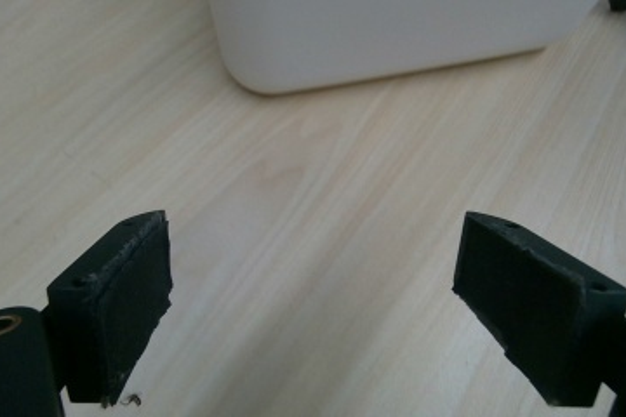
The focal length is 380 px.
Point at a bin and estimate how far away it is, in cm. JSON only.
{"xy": [381, 40], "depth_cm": 22.5}
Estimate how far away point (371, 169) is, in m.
0.227
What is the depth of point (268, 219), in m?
0.213
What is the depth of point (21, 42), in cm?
28.6
